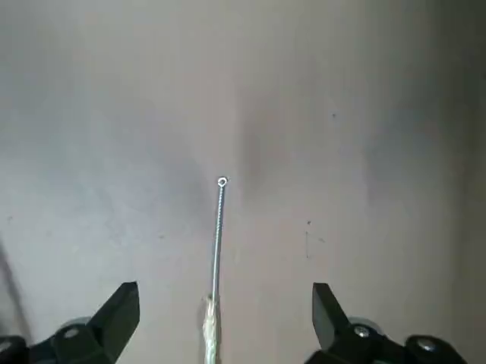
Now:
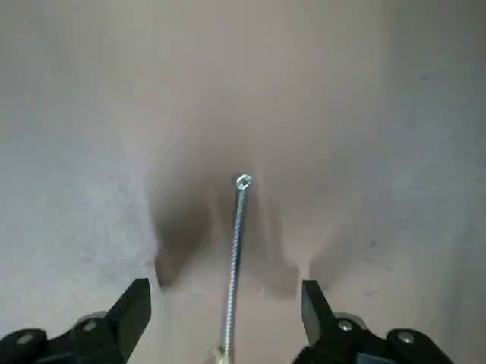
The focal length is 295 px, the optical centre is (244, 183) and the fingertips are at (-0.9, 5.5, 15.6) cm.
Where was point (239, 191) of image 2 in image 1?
[220, 187]
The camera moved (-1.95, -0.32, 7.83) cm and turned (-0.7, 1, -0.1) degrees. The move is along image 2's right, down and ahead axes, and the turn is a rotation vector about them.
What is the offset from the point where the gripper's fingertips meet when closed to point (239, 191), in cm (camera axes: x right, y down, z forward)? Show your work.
Match in image 1: (220, 187)
Lens distortion: small
Without the rotation = (220, 187) rotated by (0.7, -1, 0.1) degrees = (215, 183)
Shift in x = 215 − 239 = -24 px
Pixels from centre = 215 − 244 = -29 px
Depth = (focal length × move right − pixels from centre × move ahead) / shift = (295 × (-1.95) − (-29) × 7.83) / (-24) = (-575.25 − (-227.07)) / (-24) = -348.18 / (-24) = 14.5 cm
Right of the camera = (x − centre x) × depth / focal length = (239 − 244) × 14.5 / 295 = -0.2 cm
Down from the camera = (y − centre y) × depth / focal length = (191 − 183) × 14.5 / 295 = 0.4 cm
From the fingertips = (right, down, depth) − fingertips = (-0.2, 0.4, 14.5) − (-0.9, 5.5, 15.6) = (0.7, -5.1, -1.1) cm
Would the fingertips close on that exact spot? no
